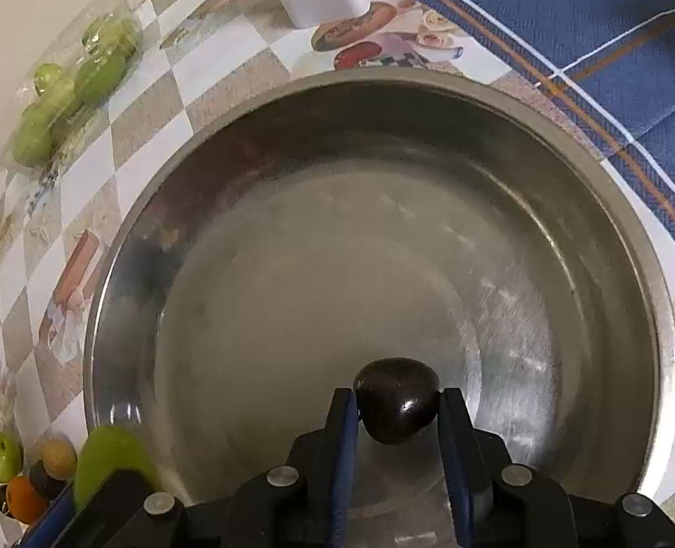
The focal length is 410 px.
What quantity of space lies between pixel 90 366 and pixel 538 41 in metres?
0.26

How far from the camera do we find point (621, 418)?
0.09 m

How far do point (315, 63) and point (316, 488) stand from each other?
20.3 cm

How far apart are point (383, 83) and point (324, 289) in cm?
8.4

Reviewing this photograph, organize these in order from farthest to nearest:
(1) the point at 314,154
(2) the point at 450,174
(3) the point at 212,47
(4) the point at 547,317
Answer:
(3) the point at 212,47 > (1) the point at 314,154 > (2) the point at 450,174 > (4) the point at 547,317

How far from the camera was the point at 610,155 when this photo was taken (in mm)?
131

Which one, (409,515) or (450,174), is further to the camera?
(450,174)

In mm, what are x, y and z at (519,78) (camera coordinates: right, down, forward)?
(79, -91, 154)

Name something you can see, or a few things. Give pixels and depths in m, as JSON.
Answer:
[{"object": "small glossy dark round fruit", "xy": [397, 401], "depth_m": 0.110}]

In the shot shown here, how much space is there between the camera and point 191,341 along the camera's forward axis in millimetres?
177

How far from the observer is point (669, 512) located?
88 mm

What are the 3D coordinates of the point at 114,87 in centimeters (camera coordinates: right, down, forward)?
(-19.4, -15.8, 27.9)

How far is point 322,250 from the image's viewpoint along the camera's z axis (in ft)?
0.54

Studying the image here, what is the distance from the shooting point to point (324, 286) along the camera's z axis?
0.16m

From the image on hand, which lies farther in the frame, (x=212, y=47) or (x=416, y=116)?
(x=212, y=47)

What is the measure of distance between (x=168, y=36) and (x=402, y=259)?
28.8 centimetres

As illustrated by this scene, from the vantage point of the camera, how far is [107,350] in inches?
6.56

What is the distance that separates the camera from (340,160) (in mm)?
168
